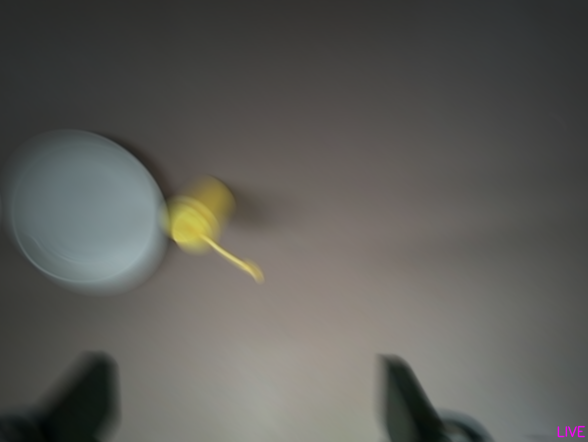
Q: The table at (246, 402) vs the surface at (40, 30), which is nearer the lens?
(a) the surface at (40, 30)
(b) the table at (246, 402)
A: (a) the surface at (40, 30)
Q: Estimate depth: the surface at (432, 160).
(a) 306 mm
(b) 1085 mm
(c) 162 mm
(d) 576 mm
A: (d) 576 mm
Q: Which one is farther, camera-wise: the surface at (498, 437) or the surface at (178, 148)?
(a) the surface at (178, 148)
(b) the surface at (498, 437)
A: (b) the surface at (498, 437)
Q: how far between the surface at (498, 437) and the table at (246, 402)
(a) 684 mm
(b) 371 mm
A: (b) 371 mm
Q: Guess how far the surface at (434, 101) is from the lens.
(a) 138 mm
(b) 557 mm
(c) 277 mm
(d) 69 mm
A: (b) 557 mm
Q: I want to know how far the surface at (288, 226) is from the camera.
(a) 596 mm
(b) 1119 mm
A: (a) 596 mm
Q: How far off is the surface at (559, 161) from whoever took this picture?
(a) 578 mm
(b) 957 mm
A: (a) 578 mm
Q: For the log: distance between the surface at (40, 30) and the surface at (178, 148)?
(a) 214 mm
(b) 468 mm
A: (a) 214 mm
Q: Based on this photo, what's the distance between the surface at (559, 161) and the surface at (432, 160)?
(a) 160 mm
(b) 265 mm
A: (a) 160 mm
